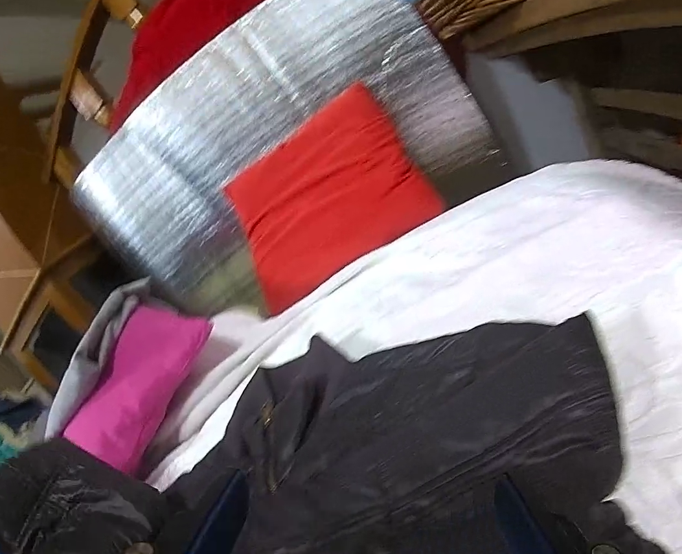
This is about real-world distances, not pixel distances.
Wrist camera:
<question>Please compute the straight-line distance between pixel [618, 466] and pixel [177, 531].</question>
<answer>I'd say 16.9 centimeters.</answer>
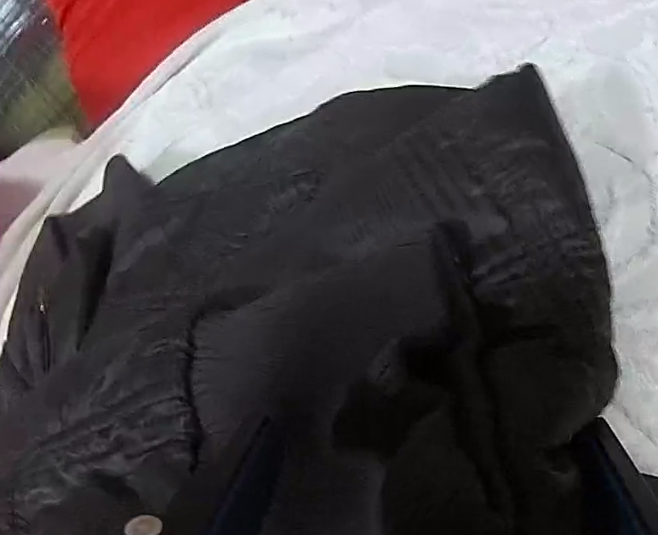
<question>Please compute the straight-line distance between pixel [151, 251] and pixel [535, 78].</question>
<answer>I'd say 18.7 centimeters.</answer>
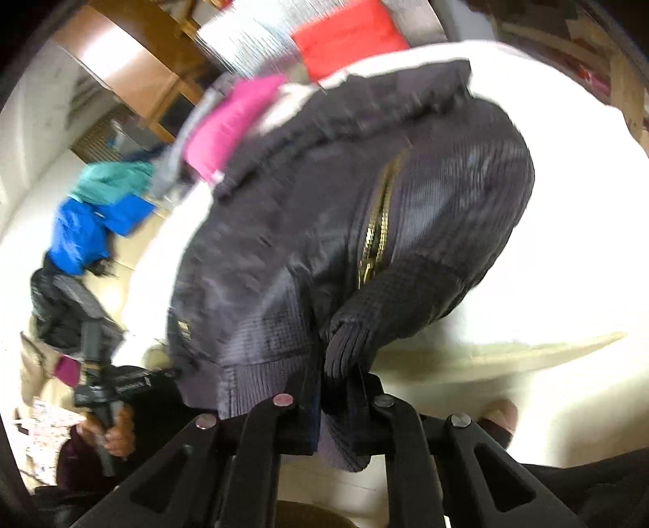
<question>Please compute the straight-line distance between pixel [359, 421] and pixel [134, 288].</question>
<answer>I'd say 94.1 centimeters.</answer>
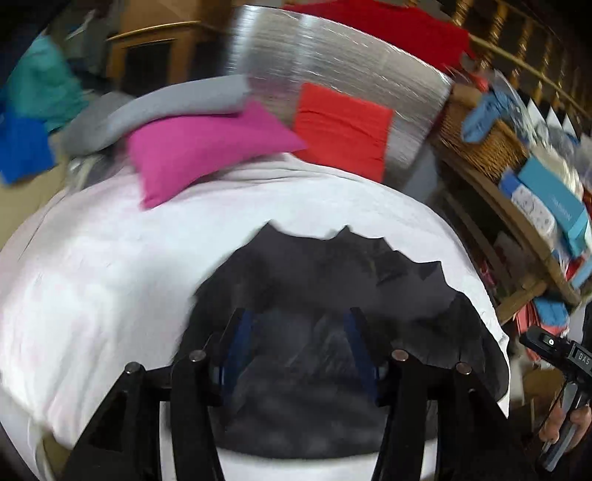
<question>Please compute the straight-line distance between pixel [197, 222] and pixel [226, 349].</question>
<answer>I'd say 34.9 centimeters.</answer>
